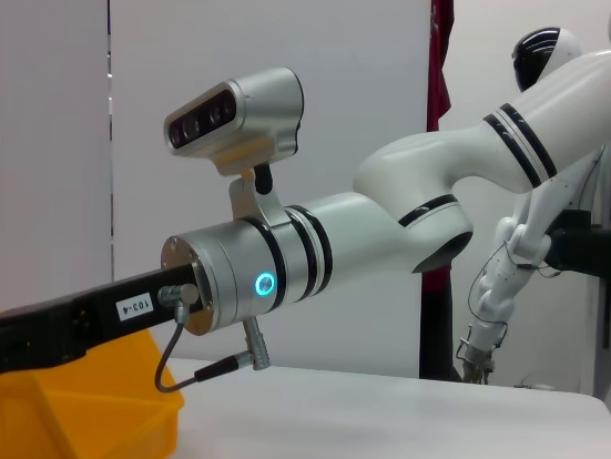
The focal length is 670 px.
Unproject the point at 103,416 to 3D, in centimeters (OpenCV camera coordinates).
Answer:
(-15.7, 14.6, 52.3)

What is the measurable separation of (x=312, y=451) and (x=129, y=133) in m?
0.488

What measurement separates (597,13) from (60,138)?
1.967 meters

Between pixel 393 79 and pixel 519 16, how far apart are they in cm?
165.7

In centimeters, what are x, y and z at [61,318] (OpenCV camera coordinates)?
(-13.4, 4.9, 36.9)

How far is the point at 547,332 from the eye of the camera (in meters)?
2.359

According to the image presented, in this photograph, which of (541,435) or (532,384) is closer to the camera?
(541,435)

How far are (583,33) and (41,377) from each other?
218.9 centimetres

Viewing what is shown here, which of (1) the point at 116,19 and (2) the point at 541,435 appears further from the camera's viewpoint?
(1) the point at 116,19

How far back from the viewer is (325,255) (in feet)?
1.514

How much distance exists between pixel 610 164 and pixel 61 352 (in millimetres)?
1851

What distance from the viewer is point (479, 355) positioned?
2007 millimetres

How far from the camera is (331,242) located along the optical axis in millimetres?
465

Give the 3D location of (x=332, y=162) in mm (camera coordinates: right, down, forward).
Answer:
(32, -82, 823)

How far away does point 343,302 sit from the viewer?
2.733 ft

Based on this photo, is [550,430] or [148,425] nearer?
[148,425]

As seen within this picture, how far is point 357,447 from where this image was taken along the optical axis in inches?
23.22

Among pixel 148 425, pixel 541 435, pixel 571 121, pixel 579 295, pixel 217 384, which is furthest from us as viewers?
pixel 579 295

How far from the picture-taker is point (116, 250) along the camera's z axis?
2.917ft

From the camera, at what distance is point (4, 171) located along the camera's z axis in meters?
0.880

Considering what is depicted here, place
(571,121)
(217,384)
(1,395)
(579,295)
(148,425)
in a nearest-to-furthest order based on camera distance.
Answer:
(1,395) < (148,425) < (571,121) < (217,384) < (579,295)

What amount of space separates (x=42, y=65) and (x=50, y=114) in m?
0.060

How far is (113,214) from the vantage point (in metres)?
0.883
